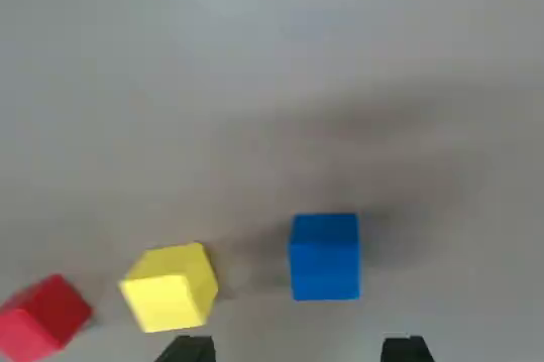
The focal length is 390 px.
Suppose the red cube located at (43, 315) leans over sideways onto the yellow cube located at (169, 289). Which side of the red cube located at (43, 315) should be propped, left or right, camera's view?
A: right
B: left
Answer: A
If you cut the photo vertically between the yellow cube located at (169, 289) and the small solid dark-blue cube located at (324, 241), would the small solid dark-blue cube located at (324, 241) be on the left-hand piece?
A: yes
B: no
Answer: B
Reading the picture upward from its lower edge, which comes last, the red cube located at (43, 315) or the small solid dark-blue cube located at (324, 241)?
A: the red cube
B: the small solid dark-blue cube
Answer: B
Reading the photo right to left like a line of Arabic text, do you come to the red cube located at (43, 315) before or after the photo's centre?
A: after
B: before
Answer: A
